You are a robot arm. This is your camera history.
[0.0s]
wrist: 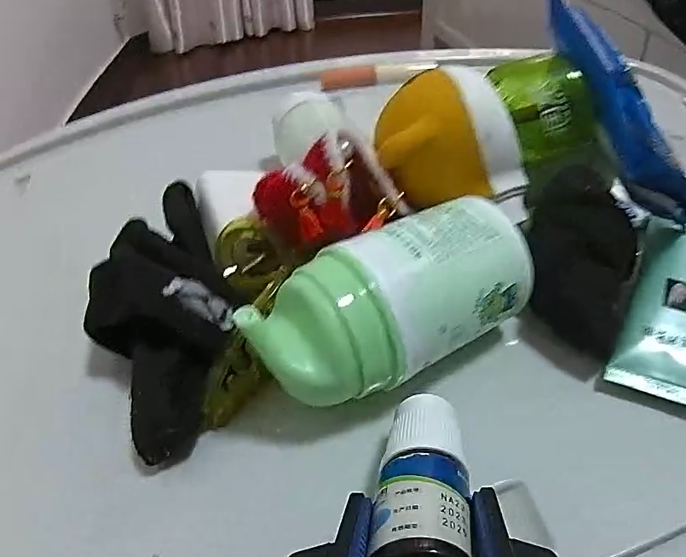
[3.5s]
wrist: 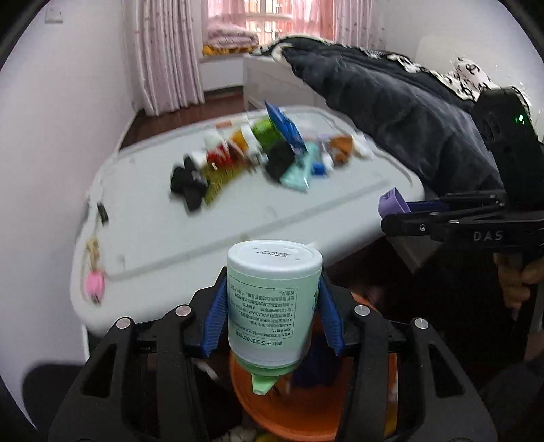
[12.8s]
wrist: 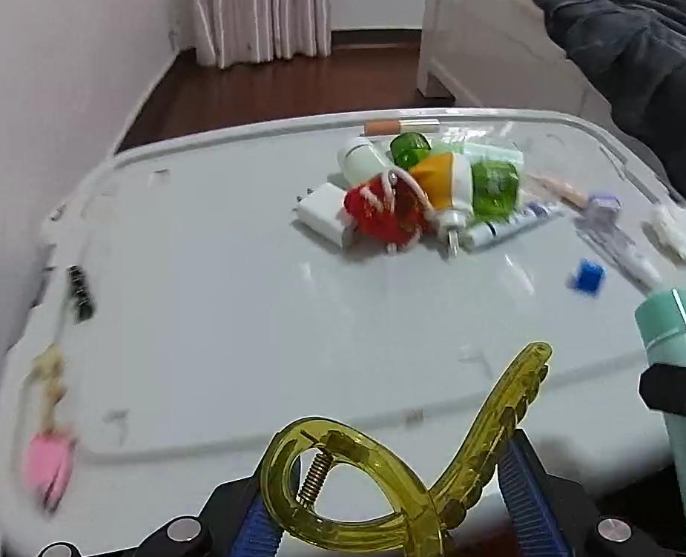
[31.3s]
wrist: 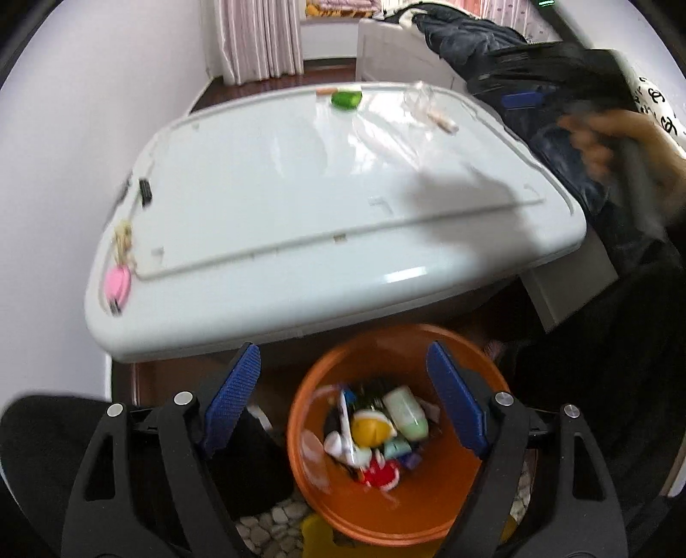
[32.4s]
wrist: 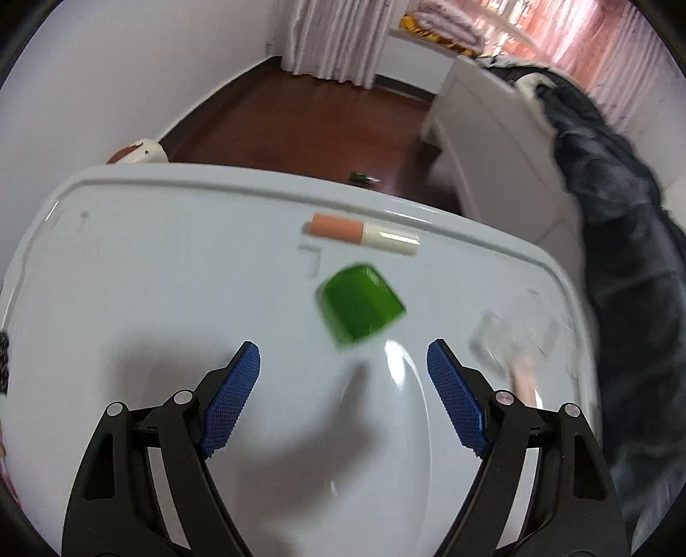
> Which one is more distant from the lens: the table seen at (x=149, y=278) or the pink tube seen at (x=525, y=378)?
The pink tube
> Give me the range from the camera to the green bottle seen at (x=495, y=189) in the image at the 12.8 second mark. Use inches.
13.6 inches
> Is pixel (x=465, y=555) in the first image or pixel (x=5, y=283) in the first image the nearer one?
Pixel (x=465, y=555) in the first image
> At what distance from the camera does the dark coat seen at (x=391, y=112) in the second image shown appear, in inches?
15.3 inches
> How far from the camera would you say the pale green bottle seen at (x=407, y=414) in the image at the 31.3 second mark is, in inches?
13.7 inches
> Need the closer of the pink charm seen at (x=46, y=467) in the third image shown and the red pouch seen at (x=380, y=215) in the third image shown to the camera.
The pink charm
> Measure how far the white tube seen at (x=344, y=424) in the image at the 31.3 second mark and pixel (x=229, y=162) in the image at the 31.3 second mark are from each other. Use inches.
15.4 inches
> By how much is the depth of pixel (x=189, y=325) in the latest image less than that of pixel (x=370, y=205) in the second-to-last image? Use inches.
4.1 inches
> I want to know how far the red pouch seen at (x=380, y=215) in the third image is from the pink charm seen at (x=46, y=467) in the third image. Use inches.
11.0 inches
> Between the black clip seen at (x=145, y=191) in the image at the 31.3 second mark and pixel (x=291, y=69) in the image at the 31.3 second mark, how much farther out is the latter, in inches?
45.9 inches
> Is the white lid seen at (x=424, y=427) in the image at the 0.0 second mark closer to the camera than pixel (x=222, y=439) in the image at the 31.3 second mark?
No
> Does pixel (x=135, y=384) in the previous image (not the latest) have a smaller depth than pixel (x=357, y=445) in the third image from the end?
No
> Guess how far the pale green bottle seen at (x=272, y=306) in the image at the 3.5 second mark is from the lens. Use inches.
3.3 inches
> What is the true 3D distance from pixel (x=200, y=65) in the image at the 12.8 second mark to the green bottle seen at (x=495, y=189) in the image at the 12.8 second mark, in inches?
73.5 inches
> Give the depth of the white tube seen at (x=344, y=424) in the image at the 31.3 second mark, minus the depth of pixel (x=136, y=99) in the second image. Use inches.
-40.0 inches
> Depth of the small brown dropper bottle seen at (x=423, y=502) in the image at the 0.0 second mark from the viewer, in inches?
3.9 inches
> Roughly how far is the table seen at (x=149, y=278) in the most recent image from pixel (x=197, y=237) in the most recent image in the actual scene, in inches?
1.9 inches
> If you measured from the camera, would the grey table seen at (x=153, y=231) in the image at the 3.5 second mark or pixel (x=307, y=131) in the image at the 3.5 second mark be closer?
The grey table seen at (x=153, y=231) in the image at the 3.5 second mark
